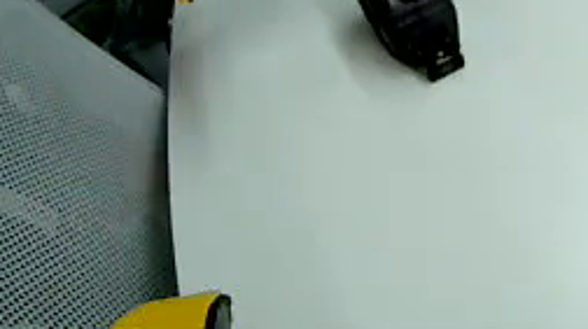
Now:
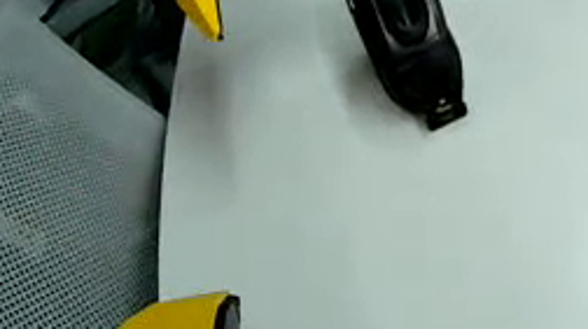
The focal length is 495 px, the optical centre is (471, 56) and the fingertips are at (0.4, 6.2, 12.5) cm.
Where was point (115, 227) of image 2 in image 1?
[127, 200]
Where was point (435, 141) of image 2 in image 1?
[433, 96]
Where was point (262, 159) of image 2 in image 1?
[268, 121]
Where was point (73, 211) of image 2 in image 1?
[84, 185]
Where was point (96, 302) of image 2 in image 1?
[113, 272]
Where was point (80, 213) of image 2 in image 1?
[90, 187]
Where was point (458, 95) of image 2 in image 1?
[455, 48]
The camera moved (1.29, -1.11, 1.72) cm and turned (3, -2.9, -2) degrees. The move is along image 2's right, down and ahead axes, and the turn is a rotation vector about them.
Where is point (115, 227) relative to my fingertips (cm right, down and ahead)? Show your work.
Match in image 1: (127, 200)
Lens distortion: too large to triangulate
Depth by eye ≈ 24.2 cm
Right of the camera ≈ -22.7 cm
Down from the camera ≈ 10.9 cm
From the fingertips = (right, down, depth) - fingertips = (-22.7, 10.9, 24.2) - (0.4, 6.2, 12.5) = (-23.1, 4.7, 11.7) cm
If I closed now, would that point be between the fingertips? no
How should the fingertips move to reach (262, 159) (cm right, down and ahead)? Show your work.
Match in image 1: (268, 121)
Lens distortion: too large to triangulate
Depth by eye ≈ 28.1 cm
Right of the camera ≈ -12.9 cm
Down from the camera ≈ 6.3 cm
From the fingertips = (right, down, depth) - fingertips = (-12.9, 6.3, 28.1) - (0.4, 6.2, 12.5) = (-13.3, 0.1, 15.6) cm
If I closed now, would that point be between the fingertips? no
